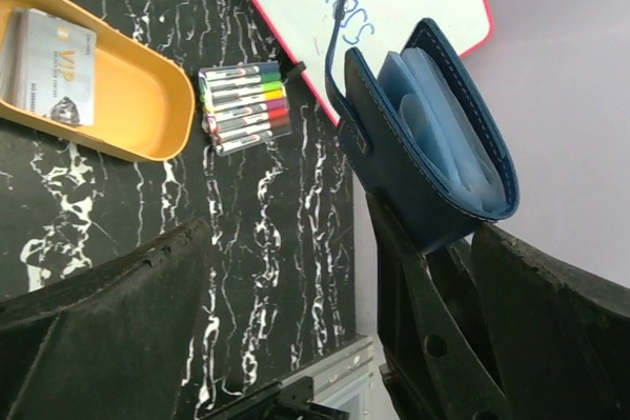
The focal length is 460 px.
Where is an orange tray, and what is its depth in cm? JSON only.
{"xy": [140, 131], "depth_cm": 45.4}
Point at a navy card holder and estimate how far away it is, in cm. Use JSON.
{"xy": [419, 136], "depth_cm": 15.2}
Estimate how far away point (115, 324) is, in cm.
8.7
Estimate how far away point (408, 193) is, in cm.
17.5
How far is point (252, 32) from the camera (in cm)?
61.6
